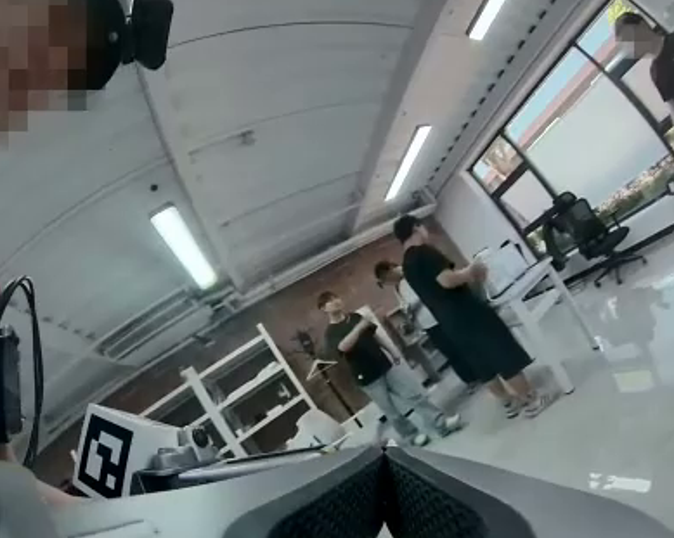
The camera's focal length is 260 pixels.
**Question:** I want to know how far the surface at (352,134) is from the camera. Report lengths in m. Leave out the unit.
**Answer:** 2.65

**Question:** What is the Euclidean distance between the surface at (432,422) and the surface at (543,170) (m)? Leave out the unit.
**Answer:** 3.77

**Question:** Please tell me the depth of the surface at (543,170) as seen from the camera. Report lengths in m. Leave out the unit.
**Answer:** 3.06

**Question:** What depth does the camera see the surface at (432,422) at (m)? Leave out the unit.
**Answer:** 1.90

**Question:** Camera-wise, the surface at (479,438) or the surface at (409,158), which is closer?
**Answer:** surface at (479,438)

